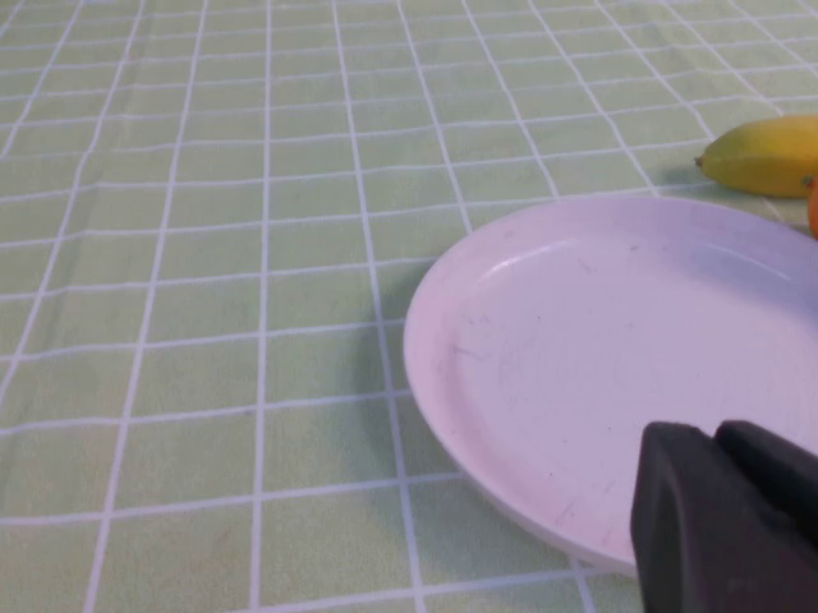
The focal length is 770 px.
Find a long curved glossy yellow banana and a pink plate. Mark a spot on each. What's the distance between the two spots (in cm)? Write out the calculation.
Long curved glossy yellow banana: at (768, 156), depth ~ 35.8 cm
Pink plate: at (580, 322), depth ~ 31.3 cm
Offset in the image plane ~ 12.3 cm
Depth offset = 35.8 - 31.3 = 4.5 cm
Total distance = sqrt(offset in the image plane**2 + depth offset**2) = sqrt(12.3**2 + 4.5**2) = 13.1 cm
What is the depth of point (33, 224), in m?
0.380
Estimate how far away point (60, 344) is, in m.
0.316
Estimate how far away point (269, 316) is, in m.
0.325
